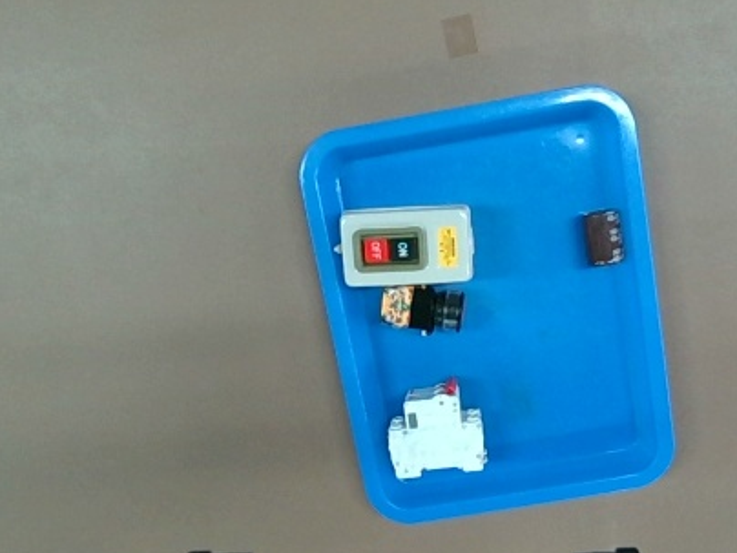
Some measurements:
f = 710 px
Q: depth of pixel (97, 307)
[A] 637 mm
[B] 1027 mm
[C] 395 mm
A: [A]
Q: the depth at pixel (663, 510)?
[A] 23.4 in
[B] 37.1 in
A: [A]
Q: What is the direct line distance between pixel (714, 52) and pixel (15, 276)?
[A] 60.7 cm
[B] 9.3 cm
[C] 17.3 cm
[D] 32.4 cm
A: [A]
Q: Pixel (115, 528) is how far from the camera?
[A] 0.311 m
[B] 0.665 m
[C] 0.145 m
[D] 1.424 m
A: [B]
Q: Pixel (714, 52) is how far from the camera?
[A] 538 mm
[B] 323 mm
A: [A]
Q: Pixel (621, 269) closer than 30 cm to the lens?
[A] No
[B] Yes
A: [A]
